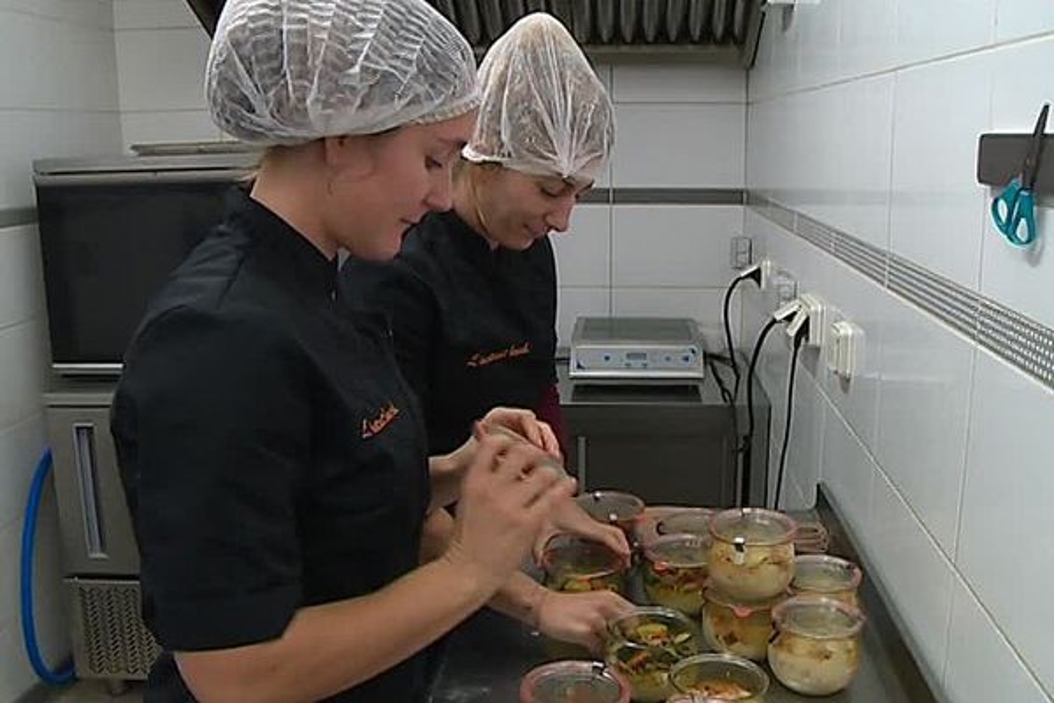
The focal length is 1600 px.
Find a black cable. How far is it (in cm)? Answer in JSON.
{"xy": [750, 413], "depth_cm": 261.7}
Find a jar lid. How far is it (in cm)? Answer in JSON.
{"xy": [656, 635], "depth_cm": 151.9}
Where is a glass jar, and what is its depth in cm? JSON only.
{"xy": [815, 645], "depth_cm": 145.0}
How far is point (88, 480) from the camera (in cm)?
276.3
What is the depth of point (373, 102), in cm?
130.6
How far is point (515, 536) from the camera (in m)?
1.362
